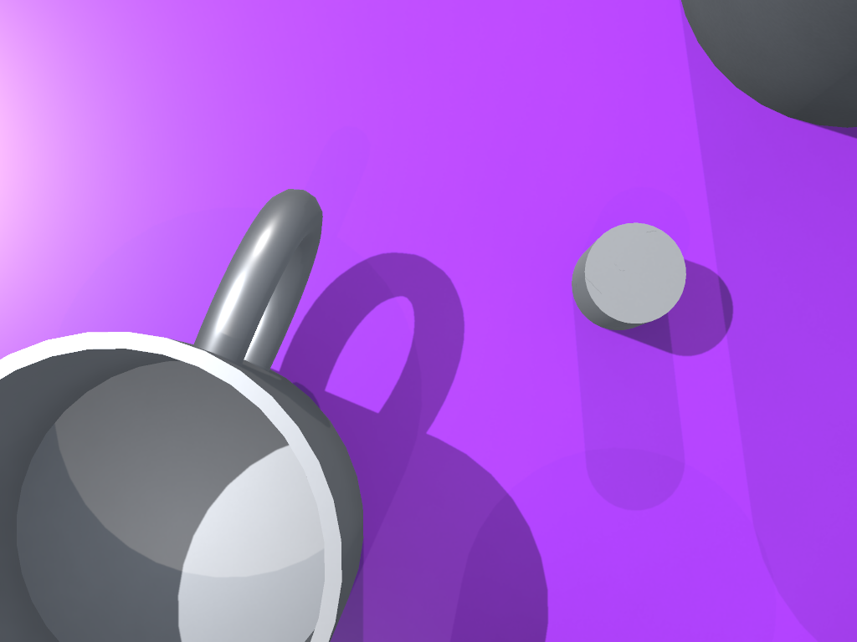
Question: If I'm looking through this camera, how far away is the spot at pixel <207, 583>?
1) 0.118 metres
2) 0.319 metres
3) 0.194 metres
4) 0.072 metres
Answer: 2

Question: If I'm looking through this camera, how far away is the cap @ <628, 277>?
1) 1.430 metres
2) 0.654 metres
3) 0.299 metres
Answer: 3

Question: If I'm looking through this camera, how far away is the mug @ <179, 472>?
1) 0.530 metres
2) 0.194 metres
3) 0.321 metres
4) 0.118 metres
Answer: 3

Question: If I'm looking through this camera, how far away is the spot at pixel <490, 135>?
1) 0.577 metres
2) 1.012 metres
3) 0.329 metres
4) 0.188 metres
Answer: 3

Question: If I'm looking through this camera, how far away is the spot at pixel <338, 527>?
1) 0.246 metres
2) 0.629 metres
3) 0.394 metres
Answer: 1

